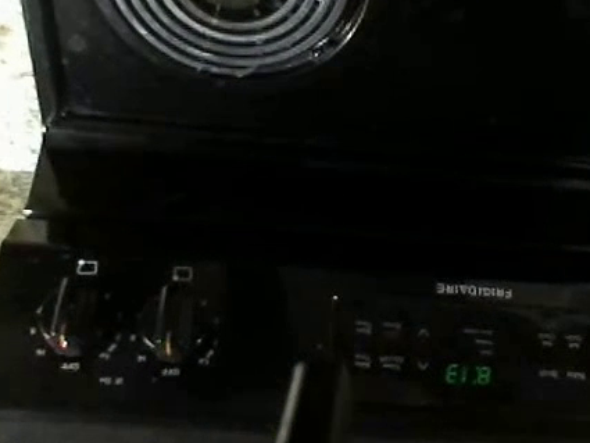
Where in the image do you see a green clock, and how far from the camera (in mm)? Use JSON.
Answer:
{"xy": [468, 374], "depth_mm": 793}

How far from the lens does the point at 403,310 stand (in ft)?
2.69

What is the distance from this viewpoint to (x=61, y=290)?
806mm

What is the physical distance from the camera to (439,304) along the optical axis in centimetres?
82.7

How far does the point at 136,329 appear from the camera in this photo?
79.3 centimetres

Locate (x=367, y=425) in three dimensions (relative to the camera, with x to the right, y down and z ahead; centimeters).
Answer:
(5.5, 15.6, 77.0)

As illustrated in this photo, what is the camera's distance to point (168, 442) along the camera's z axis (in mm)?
783

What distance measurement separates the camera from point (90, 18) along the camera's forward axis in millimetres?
868

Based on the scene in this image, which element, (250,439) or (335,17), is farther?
(335,17)

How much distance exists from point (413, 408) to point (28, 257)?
1.051 feet

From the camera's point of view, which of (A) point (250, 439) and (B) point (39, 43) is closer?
(A) point (250, 439)

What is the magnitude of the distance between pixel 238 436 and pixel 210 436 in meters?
0.02

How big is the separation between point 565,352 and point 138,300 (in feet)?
1.12

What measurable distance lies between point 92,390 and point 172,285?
102 millimetres

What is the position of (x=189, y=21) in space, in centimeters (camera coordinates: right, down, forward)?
(-8.1, -15.9, 85.2)

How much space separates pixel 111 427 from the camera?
770 mm

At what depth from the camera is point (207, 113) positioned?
0.92 meters

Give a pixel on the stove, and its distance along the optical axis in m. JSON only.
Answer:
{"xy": [487, 50], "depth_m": 0.863}
